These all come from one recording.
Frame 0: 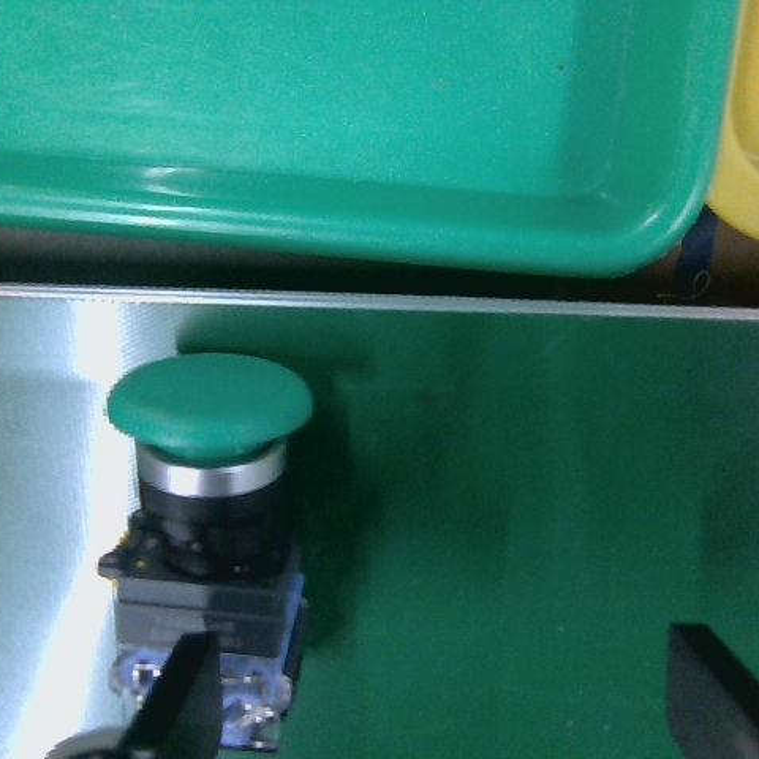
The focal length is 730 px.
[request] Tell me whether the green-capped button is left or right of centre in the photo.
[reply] Left
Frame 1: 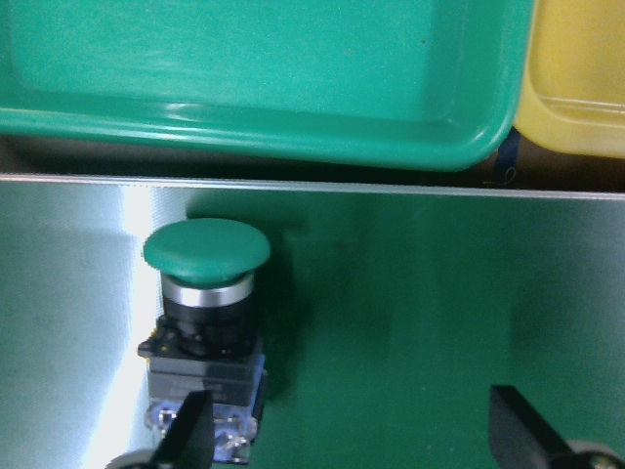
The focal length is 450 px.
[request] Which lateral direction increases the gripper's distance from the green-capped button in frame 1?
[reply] Right
